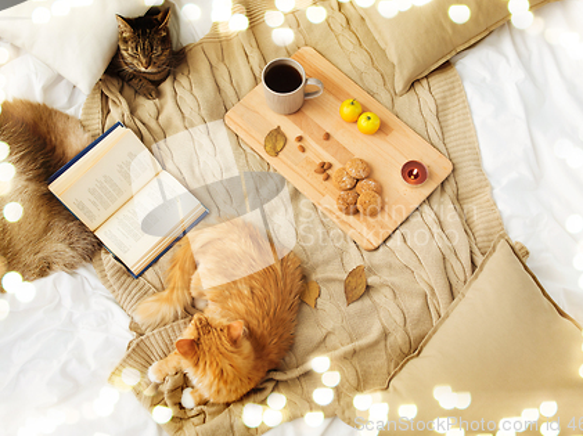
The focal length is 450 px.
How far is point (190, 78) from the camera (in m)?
0.980
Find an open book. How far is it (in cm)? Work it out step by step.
Position in the image: (126, 198)
Edge pixels: (76, 155), (175, 241)
Apparent size = √((175 − 76)² + (241 − 155)²) = 131 px
True size ≈ 26.4 cm
Depth = focal length × true size / apparent size = 450 × 26.4 / 131 = 90.7 cm
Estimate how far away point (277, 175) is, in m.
0.934
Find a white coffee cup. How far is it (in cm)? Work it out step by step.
Position in the image: (287, 85)
Edge pixels: (270, 61), (301, 107)
Apparent size = √((301 − 270)² + (107 − 61)²) = 55 px
True size ≈ 10.8 cm
Depth = focal length × true size / apparent size = 450 × 10.8 / 55 = 88.4 cm
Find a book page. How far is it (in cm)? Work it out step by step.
Position in the image: (150, 220)
Edge pixels: (112, 252), (186, 190)
Apparent size = √((186 − 112)² + (252 − 190)²) = 97 px
True size ≈ 19.5 cm
Depth = focal length × true size / apparent size = 450 × 19.5 / 97 = 90.5 cm
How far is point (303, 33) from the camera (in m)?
0.996
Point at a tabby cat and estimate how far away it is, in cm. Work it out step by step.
Position in the image: (227, 312)
Edge pixels: (202, 403), (248, 224)
Apparent size = √((248 − 202)² + (403 − 224)²) = 185 px
True size ≈ 34.6 cm
Depth = focal length × true size / apparent size = 450 × 34.6 / 185 = 84.2 cm
